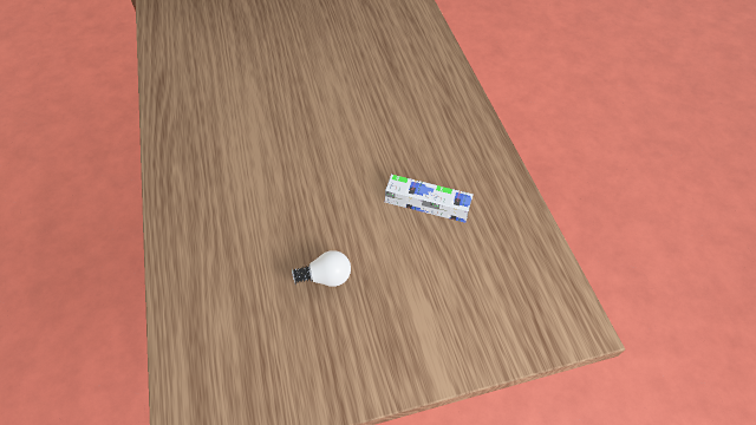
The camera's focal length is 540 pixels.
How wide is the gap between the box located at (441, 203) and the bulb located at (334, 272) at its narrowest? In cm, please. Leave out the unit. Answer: 12.7
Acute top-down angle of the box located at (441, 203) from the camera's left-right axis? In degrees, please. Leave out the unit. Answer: 17
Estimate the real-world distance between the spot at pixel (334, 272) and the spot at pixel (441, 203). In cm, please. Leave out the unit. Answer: 19.8
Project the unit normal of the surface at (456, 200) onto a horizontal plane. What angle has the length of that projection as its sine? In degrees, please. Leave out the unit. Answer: 0
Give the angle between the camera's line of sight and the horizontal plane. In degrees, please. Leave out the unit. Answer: 56
